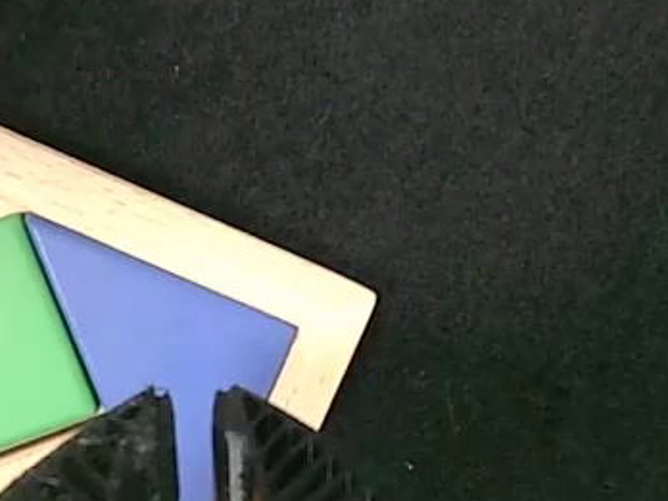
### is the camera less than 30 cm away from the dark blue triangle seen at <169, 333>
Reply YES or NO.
YES.

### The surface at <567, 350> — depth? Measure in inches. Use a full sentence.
The range from the camera to the surface at <567, 350> is 6.3 in.

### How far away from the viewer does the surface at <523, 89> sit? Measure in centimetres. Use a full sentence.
The surface at <523, 89> sits 15.6 cm from the camera.

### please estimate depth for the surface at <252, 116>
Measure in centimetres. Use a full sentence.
The surface at <252, 116> appears at a camera distance of 15.0 cm.

